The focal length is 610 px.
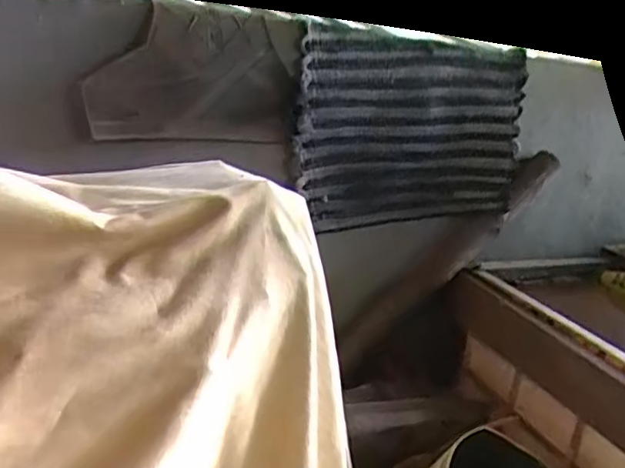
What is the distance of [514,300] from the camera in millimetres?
910

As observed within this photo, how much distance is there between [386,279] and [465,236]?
5.67 inches

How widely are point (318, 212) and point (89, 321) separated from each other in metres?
0.531

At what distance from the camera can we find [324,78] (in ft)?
2.902

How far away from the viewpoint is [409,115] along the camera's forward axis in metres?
0.947

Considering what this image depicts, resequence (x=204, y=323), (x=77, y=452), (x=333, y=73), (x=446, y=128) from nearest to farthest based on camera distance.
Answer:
(x=77, y=452), (x=204, y=323), (x=333, y=73), (x=446, y=128)

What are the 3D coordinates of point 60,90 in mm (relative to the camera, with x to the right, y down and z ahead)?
(-249, -142, 602)

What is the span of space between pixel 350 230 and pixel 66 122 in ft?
1.475

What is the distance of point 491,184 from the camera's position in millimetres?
993

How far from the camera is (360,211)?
3.143ft

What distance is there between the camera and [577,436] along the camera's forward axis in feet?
2.613

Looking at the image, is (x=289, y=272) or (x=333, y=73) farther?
(x=333, y=73)

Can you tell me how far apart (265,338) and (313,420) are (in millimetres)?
105

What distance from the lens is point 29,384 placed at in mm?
419

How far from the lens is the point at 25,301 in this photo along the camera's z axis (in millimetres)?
440

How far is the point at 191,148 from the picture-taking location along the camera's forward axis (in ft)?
2.736

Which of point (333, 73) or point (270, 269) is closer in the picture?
point (270, 269)

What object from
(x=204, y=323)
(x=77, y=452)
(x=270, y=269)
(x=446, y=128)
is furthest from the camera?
(x=446, y=128)

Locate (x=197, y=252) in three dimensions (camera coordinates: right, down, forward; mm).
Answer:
(-93, 15, 494)

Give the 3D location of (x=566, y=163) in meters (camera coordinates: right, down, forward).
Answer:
(0.439, -0.122, 1.052)

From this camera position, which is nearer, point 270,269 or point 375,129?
point 270,269

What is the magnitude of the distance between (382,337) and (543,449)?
1.018 ft

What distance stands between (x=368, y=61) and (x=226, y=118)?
0.237 meters
